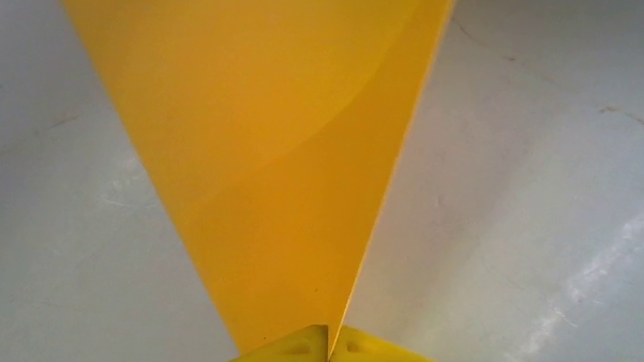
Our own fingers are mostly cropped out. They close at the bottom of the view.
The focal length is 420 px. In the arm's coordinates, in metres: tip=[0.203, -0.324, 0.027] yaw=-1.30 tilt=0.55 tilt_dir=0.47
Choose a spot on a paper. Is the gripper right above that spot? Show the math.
Paper: at (269, 117)
Where the gripper would land: (334, 333)
Offset right in the picture ≈ -0.016 m
Offset up in the picture ≈ 0.055 m
Picture right, in the arm's axes = (cos(yaw), sin(yaw)) = (cos(-1.30), sin(-1.30)) = (0.267, -0.964)
Picture up, in the arm's axes = (-sin(yaw), cos(yaw)) = (0.964, 0.267)
Move = offset right × picture right + offset up × picture up = -0.016 × (0.267, -0.964) + 0.055 × (0.964, 0.267) = (0.049, 0.030) m
New position = tip + move = (0.203, -0.324) + (0.049, 0.030) = (0.252, -0.294) m
Distance to move = √(0.049² + 0.030²) = 0.057 m
Lined up (within 0.02 m)? 0.057 ≥ 0.02, so no
